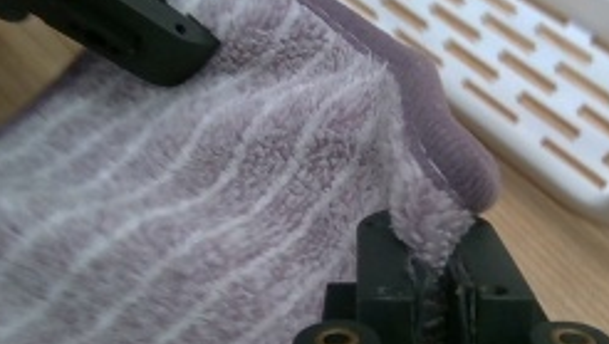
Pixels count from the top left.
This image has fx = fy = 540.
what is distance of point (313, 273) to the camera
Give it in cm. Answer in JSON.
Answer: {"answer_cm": 12.0}
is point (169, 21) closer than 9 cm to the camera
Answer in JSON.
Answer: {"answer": false}
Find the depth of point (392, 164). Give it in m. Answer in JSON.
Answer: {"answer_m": 0.105}
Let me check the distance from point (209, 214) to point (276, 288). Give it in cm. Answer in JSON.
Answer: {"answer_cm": 3.1}
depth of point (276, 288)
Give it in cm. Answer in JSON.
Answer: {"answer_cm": 12.0}
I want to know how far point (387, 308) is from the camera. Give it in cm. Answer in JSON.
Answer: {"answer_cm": 7.4}
